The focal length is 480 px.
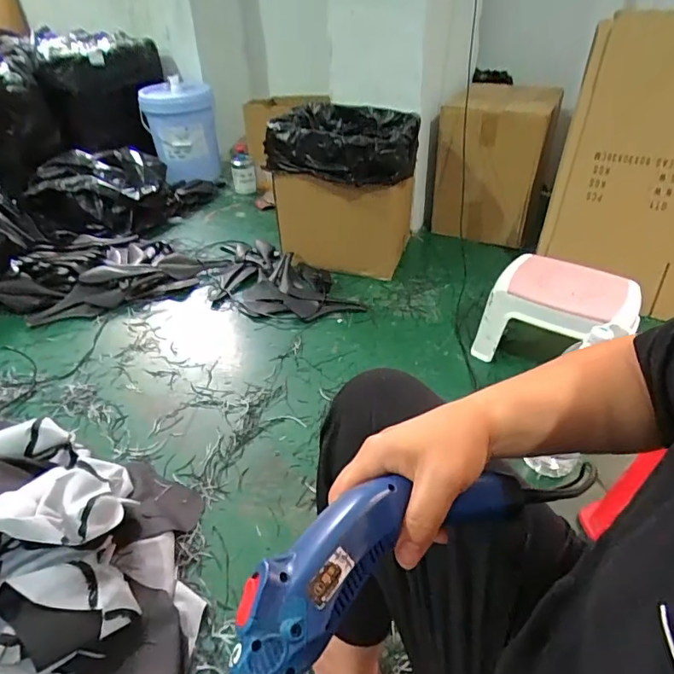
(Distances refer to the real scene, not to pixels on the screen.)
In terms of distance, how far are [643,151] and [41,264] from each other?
5.276ft

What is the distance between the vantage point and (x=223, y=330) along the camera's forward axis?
4.182 ft

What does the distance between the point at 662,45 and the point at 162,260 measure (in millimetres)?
1423

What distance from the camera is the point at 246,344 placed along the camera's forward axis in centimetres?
123.8

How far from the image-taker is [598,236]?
126.3 cm

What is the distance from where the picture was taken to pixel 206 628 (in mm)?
714

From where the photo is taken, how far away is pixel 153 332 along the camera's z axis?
1.26 m

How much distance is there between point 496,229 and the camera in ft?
5.17

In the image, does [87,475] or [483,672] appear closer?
[483,672]

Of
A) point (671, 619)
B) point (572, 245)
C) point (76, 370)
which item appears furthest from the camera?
point (572, 245)

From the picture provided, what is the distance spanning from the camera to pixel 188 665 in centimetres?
68.7

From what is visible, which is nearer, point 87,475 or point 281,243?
point 87,475

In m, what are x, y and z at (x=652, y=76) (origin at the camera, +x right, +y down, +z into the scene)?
(0.772, -0.638, 1.170)

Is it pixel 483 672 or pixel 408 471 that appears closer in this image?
pixel 408 471

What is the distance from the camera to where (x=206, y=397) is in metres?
1.08

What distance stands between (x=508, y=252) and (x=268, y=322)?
0.84 metres

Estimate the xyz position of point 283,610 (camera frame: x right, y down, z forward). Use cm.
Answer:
(-2.7, 13.8, 24.2)

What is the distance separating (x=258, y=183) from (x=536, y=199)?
101.1 cm

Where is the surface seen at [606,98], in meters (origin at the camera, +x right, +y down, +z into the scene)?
(0.694, -0.615, 1.232)

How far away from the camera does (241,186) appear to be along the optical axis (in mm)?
1849

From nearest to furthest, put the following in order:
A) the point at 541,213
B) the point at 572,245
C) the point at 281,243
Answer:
the point at 572,245 < the point at 281,243 < the point at 541,213

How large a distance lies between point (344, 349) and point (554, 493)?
0.83m

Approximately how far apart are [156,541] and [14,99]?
156.2cm
